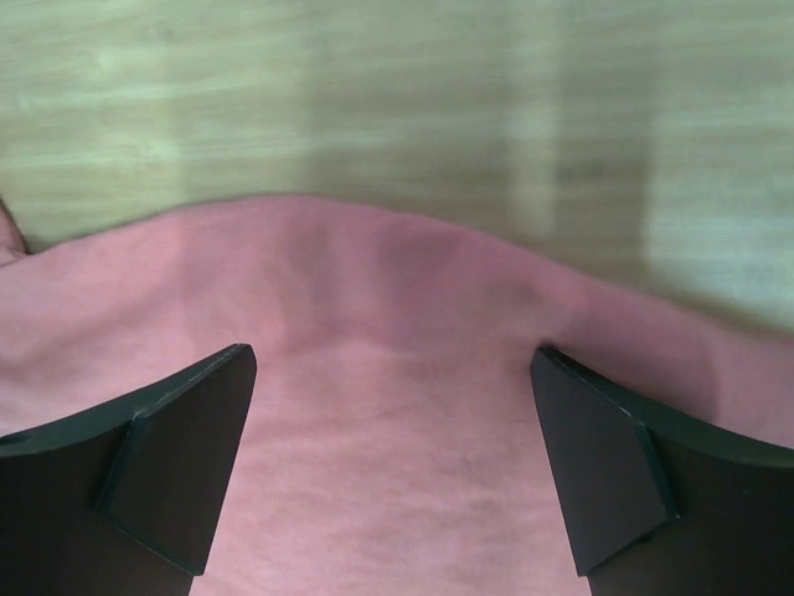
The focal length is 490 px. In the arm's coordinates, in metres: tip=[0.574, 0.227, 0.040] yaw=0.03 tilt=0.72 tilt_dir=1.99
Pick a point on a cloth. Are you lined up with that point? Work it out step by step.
Cloth: at (392, 474)
Going straight down, the gripper lands at: (408, 339)
Offset right in the image ~ -0.007 m
Offset up in the image ~ -0.055 m
Image right, in the arm's axes = (cos(yaw), sin(yaw)) = (cos(0.03), sin(0.03)) = (1.000, 0.030)
Image up, in the arm's axes = (-sin(yaw), cos(yaw)) = (-0.030, 1.000)
Move = offset right * image right + offset up * image up = -0.007 * (1.000, 0.030) + (-0.055) * (-0.030, 1.000) = (-0.005, -0.055) m
Target = tip + move = (0.574, 0.227) + (-0.005, -0.055) = (0.569, 0.172) m
Length of the move = sqrt((-0.005)**2 + (-0.055)**2) = 0.055 m
Lined up (within 0.02 m)? 0.055 >= 0.02, so no
